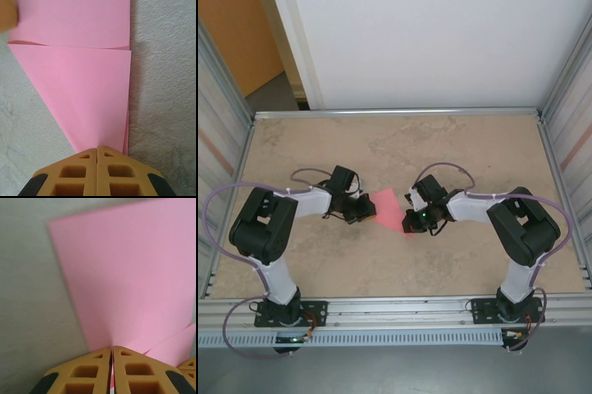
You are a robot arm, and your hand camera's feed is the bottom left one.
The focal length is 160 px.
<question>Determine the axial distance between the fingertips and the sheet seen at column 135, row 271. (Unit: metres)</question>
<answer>0.014 metres</answer>
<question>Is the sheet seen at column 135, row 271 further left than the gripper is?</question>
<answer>Nope</answer>
